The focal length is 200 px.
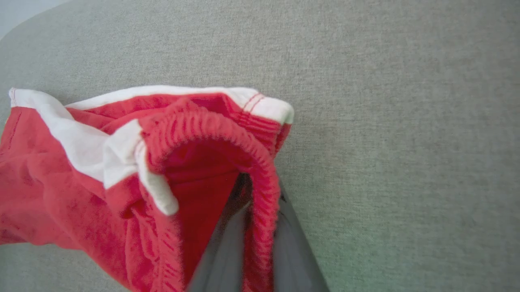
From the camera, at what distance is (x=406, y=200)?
0.10 meters

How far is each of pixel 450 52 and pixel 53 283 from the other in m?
0.33

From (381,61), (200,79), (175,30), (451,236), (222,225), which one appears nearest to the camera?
(222,225)

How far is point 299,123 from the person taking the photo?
12.7 centimetres

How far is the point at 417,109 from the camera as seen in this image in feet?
0.37

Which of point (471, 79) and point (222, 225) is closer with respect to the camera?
point (222, 225)

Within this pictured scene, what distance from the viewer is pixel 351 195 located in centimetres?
10.9

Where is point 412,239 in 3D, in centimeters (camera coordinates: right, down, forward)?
(7.8, 4.8, 9.7)

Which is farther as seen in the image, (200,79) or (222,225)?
(200,79)

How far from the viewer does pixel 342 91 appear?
0.13m

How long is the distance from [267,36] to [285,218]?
14.2 centimetres

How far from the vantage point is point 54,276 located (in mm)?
151

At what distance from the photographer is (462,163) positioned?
99 millimetres

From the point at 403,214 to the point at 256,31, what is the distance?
0.525 feet

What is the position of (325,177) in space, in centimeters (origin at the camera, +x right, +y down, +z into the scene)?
(3.9, 1.9, 11.4)

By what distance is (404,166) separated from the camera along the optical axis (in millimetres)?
106

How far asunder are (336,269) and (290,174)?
0.06 meters
